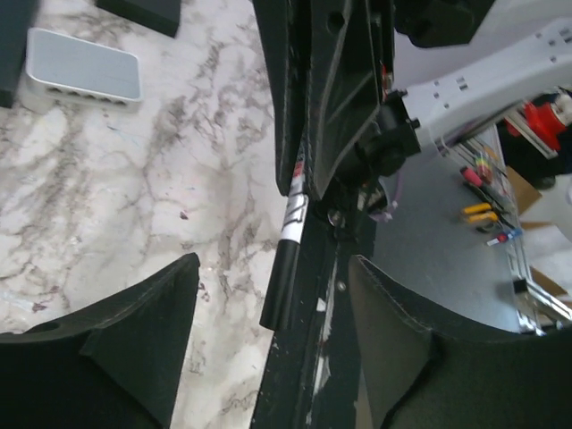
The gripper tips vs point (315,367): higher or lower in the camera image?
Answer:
higher
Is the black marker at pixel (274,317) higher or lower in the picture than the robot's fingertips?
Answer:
lower
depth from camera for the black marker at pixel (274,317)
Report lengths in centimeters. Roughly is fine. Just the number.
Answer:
15
